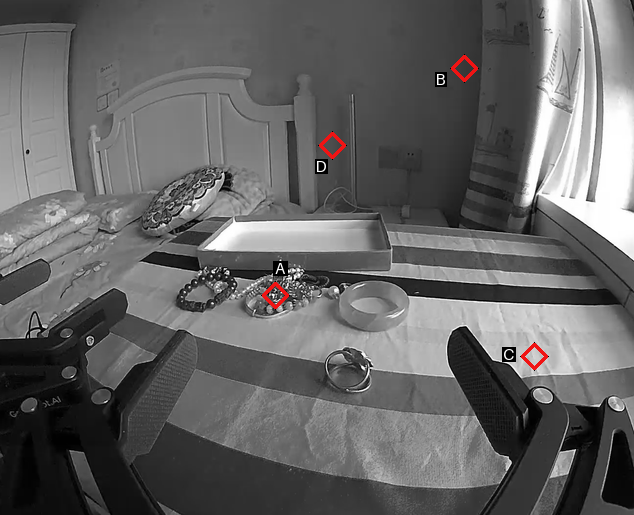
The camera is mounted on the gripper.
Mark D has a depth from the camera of 1172mm.
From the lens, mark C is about 231mm away.
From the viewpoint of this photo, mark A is 354mm away.
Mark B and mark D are 639mm apart.
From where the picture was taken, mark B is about 892mm away.
